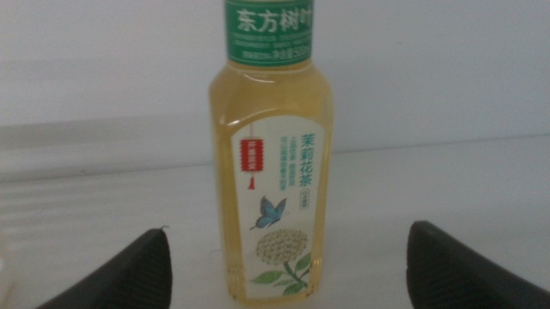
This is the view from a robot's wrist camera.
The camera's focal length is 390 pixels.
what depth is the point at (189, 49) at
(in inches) 12.7 in.
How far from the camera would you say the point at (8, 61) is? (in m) 0.305 m.
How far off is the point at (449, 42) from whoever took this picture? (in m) 0.349 m.
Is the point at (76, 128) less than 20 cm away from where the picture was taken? Nope.
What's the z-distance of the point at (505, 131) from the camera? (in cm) 41.4 cm.
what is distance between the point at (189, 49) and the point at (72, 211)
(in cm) 16.3 cm.
